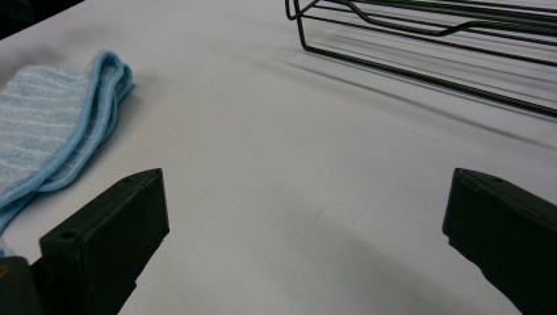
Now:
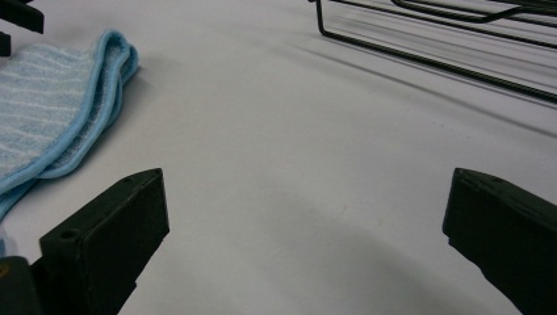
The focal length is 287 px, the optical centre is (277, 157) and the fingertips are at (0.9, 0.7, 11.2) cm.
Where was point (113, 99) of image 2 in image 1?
[108, 115]
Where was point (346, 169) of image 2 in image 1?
[325, 174]
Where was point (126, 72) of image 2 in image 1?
[121, 89]
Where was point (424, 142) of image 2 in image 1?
[397, 146]
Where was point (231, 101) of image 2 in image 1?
[220, 114]
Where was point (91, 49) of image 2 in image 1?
[87, 69]
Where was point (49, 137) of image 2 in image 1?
[47, 152]
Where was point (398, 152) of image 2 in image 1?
[373, 157]
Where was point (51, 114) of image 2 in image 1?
[50, 131]
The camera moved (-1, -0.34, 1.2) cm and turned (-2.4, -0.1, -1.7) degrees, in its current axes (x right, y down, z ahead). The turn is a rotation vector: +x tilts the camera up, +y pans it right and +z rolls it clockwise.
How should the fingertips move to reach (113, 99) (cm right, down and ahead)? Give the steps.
Same point in image 1: (108, 115)
Lens distortion: small
With the camera's turn undone = (108, 115) rotated by (2.4, 0.1, 1.7) degrees = (109, 98)
Disparity in x = 109 - 113 = -4 px, too small to triangulate
Depth by eye ≈ 21.8 cm
Right of the camera ≈ -12.6 cm
Down from the camera ≈ -4.5 cm
From the fingertips = (right, down, depth) - fingertips = (-12.6, -4.5, 21.8) - (0.9, 0.7, 11.2) = (-13.5, -5.2, 10.6) cm
Would the fingertips close on that exact spot? no
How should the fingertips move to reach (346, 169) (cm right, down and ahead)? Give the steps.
Same point in image 1: (325, 174)
Lens distortion: small
With the camera's turn undone = (325, 174) rotated by (2.4, 0.1, 1.7) degrees = (325, 163)
Disparity in x = 325 - 346 = -21 px
Pixels from centre = 325 - 277 = 48 px
Depth = (focal length × move right - pixels from centre × move ahead) / disparity = (287 × (-1) - 48 × 1.2) / (-21) = (-287 - 57.6) / (-21) = -344.6 / (-21) = 16.4 cm
Right of the camera = (x - centre x) × depth / focal length = (346 - 277) × 16.4 / 287 = 3.9 cm
Down from the camera = (y - centre y) × depth / focal length = (169 - 157) × 16.4 / 287 = 0.7 cm
From the fingertips = (right, down, depth) - fingertips = (3.9, 0.7, 16.4) - (0.9, 0.7, 11.2) = (3.0, 0.0, 5.2) cm
Would the fingertips close on that exact spot? no
